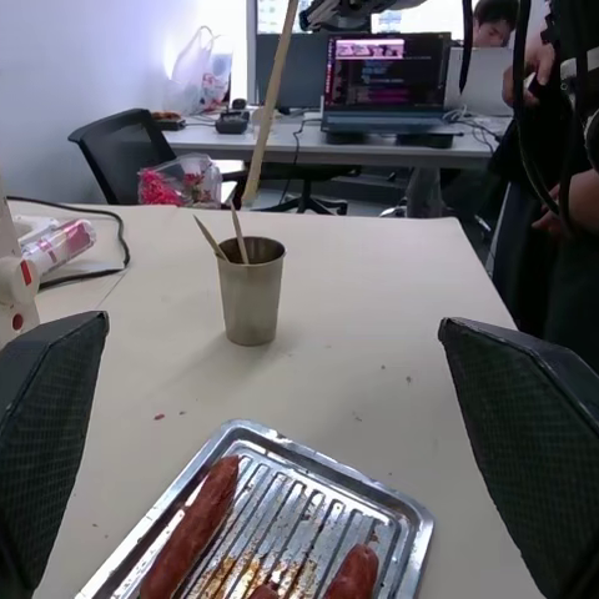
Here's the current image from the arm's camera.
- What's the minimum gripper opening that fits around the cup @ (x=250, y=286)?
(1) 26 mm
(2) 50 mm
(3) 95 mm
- (2)
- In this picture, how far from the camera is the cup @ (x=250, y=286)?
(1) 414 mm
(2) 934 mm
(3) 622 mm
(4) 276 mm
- (1)
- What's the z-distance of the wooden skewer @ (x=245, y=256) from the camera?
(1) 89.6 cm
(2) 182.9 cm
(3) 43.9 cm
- (3)
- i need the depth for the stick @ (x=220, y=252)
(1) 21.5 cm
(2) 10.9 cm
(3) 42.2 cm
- (3)
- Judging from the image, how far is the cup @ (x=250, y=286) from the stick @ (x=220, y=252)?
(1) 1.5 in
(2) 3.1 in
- (1)
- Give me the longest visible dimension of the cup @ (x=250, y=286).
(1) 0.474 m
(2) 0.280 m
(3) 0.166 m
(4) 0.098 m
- (4)
